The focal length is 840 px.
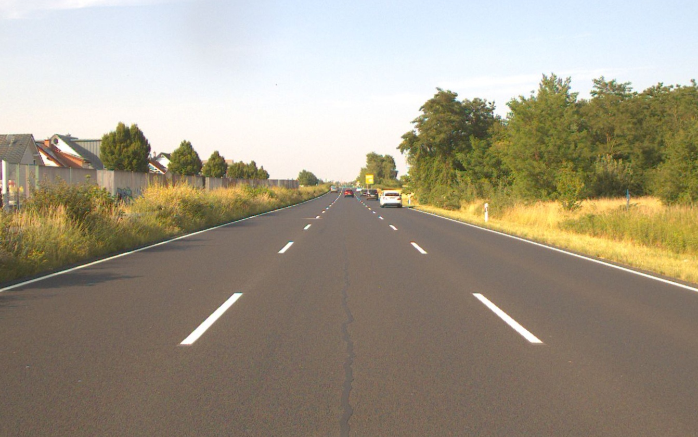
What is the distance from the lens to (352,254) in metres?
19.6

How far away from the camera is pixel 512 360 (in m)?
7.61

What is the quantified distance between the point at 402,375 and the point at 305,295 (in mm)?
5332

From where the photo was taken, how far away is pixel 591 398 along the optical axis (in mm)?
6279

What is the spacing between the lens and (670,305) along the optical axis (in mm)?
11384

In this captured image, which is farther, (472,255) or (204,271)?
(472,255)

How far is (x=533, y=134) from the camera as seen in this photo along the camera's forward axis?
2644 inches

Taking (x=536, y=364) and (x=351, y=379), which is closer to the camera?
(x=351, y=379)

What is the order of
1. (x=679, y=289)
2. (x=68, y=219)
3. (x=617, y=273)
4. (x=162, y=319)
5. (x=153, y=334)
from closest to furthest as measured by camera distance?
(x=153, y=334) < (x=162, y=319) < (x=679, y=289) < (x=617, y=273) < (x=68, y=219)

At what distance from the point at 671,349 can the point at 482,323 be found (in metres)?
2.20

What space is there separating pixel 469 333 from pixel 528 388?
7.80 ft

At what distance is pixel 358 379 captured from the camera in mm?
6815

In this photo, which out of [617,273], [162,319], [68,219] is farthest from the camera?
[68,219]

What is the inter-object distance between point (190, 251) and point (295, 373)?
14.1 m

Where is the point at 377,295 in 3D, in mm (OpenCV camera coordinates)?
(407, 1043, 11969)

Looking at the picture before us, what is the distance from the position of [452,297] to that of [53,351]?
5.88 meters

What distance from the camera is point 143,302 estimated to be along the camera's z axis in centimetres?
1150

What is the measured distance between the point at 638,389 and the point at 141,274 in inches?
404

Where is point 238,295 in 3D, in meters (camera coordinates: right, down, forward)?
(-1.58, 1.04, 12.11)

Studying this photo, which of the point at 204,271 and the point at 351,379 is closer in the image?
the point at 351,379

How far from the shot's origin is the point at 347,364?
7.44m

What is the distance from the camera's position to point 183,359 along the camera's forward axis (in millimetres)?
7663

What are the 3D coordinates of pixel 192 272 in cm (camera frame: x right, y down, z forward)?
(-289, 94, 1560)
